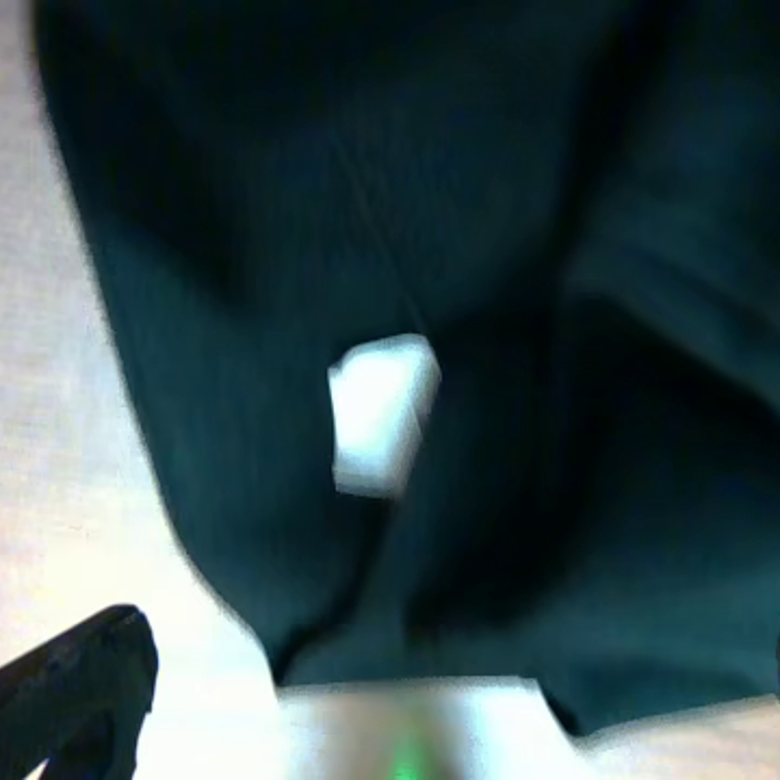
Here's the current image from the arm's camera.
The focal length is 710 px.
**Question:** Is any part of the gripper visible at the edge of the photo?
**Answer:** Yes, a dark piece of it shows in the lower left corner.

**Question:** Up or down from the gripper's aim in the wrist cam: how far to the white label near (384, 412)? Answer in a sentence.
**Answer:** The end-effector-frame vertical offset from the gripper line to the white label near (384, 412) comes out to 0.5 cm up.

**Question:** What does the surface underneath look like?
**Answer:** It is a pale, brightly lit surface, blurry in the photo.

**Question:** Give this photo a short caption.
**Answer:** Dark teal cloth with a small white patch

